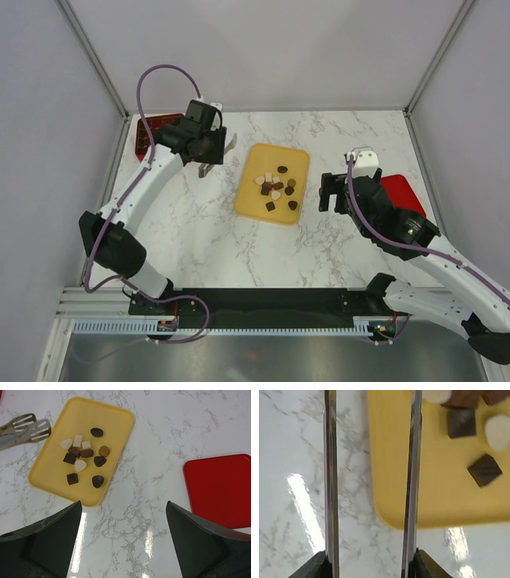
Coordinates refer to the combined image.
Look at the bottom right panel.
Question: How far is the chocolate seen at [462, 421] from me, looking through this camera? Use centimeters. Roughly is fine.
Answer: Around 32 centimetres.

Question: From this vantage point, how far off is the yellow tray seen at [434, 493]? Use centimeters. Roughly is fine.
Answer: Around 35 centimetres.

Question: What's the 3D distance the yellow tray seen at [434, 493] to the chocolate seen at [462, 421]? Use centimeters. Roughly is fine.
Answer: Around 8 centimetres.

Question: How far away does the surface at [321, 499] sit from the point where this was shot? Use centimeters. Roughly is fine.
Answer: Around 34 centimetres.

Question: distance camera the surface at [408, 508]
Use centimeters. Roughly is fine.
Answer: Around 34 centimetres.

Question: How far does the camera sit from the surface at [325, 413]? Use centimeters. Roughly is fine.
Answer: Around 32 centimetres.

Question: In this picture, how far from the camera is the surface at [473, 461]? Use centimeters. Roughly is fine.
Answer: Around 35 centimetres.

Question: What is the distance between the camera and the surface at [289, 502]? Use centimeters. Roughly is fine.
Answer: Around 34 centimetres.

